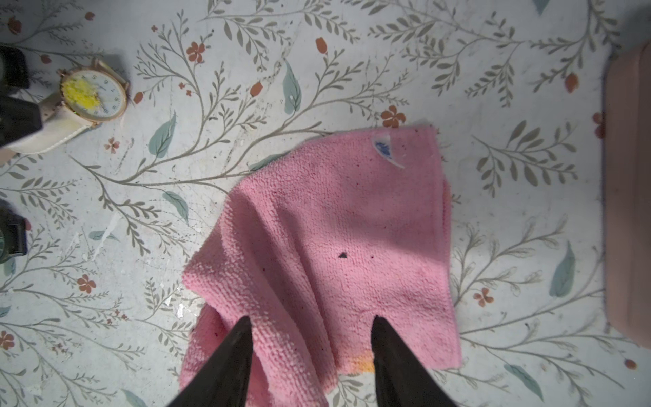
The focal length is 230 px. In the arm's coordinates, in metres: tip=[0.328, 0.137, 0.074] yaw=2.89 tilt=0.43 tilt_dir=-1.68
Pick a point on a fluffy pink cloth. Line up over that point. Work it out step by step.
Fluffy pink cloth: at (333, 201)
Spot straight below the gripper: (322, 274)
Offset right in the picture ≈ 0.007 m
Offset up in the picture ≈ 0.048 m
Picture right, in the arm's axes = (cos(yaw), sin(yaw)) = (cos(2.89), sin(2.89)) = (-0.969, 0.249)
Picture up, in the arm's axes = (-sin(yaw), cos(yaw)) = (-0.249, -0.969)
Move = offset right × picture right + offset up × picture up = 0.007 × (-0.969, 0.249) + 0.048 × (-0.249, -0.969) = (-0.019, -0.045) m
Goal = tip + move = (0.328, 0.137) + (-0.019, -0.045) = (0.309, 0.092) m
Distance to move = √((-0.019)² + (-0.045)²) = 0.049 m
Lined up before moving (within 0.02 m)? 0.049 ≥ 0.02, so no
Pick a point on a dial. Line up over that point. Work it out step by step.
Dial: at (112, 95)
Spot straight below the gripper: (322, 274)
Offset right in the picture ≈ -0.138 m
Offset up in the picture ≈ 0.112 m
Picture right, in the arm's axes = (cos(yaw), sin(yaw)) = (cos(2.89), sin(2.89)) = (-0.969, 0.249)
Picture up, in the arm's axes = (-sin(yaw), cos(yaw)) = (-0.249, -0.969)
Move = offset right × picture right + offset up × picture up = -0.138 × (-0.969, 0.249) + 0.112 × (-0.249, -0.969) = (0.106, -0.143) m
Goal = tip + move = (0.328, 0.137) + (0.106, -0.143) = (0.434, -0.006) m
Distance to move = √(0.106² + (-0.143)²) = 0.178 m
Lined up before moving (within 0.02 m)? 0.178 ≥ 0.02, so no
